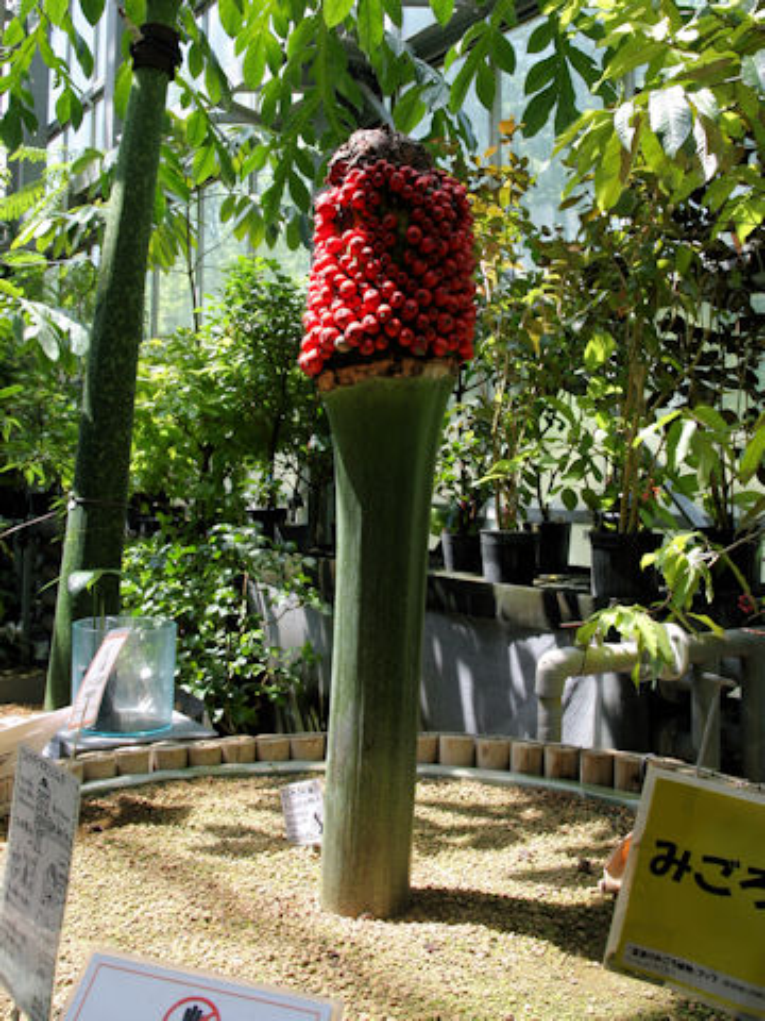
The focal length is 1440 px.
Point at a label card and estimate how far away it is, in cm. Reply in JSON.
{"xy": [302, 811], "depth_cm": 229.7}
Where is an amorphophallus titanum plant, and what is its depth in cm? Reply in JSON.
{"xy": [383, 479], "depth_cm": 206.5}
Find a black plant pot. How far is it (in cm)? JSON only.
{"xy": [623, 566], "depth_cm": 372.9}
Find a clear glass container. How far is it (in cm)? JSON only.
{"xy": [130, 673], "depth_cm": 279.0}
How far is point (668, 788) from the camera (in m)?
1.715
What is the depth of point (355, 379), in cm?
203.6
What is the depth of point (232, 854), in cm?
225.2
